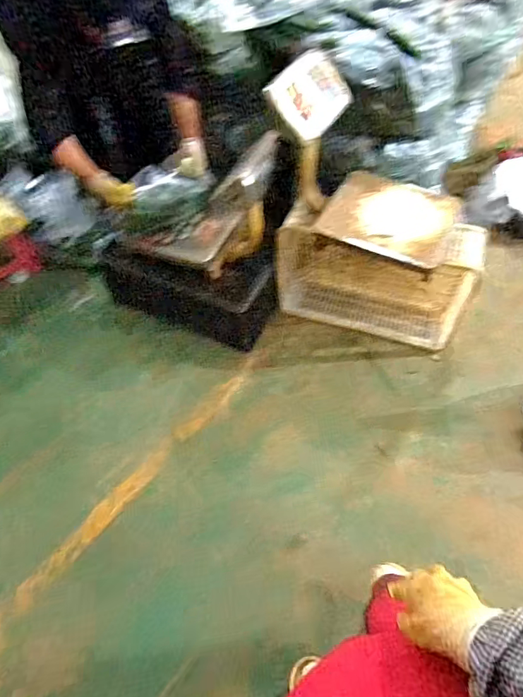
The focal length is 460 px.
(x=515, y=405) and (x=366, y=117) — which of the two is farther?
(x=515, y=405)

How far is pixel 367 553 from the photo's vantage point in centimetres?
128.2

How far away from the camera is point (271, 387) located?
5.195 feet

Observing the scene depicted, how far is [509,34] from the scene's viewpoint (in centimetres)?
156.3

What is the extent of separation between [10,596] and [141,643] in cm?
48.0

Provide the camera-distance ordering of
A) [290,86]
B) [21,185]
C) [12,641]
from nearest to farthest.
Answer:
[290,86] < [12,641] < [21,185]

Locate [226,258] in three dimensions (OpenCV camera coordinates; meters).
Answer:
(-0.121, -0.311, 1.575)

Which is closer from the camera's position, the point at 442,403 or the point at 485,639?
the point at 485,639

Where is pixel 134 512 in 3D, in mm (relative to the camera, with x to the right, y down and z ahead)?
(-390, 504, 1397)

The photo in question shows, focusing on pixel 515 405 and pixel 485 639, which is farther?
pixel 515 405

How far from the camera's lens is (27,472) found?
1.596 metres

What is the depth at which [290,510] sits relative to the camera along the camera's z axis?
1353 mm

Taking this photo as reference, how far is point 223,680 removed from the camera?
1138mm

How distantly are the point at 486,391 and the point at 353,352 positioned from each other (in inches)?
18.29

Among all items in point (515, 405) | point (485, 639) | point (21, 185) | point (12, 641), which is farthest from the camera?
point (21, 185)

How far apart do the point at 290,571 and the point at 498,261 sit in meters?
1.442

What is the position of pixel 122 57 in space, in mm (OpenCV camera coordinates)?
(-431, -903, 1413)

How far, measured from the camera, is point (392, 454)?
4.740 ft

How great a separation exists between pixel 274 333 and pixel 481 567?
968mm

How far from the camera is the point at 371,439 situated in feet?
4.856

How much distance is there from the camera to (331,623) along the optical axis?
45.92 inches

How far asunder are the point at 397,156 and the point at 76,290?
1.351 m

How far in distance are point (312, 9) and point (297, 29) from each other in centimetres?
6.8
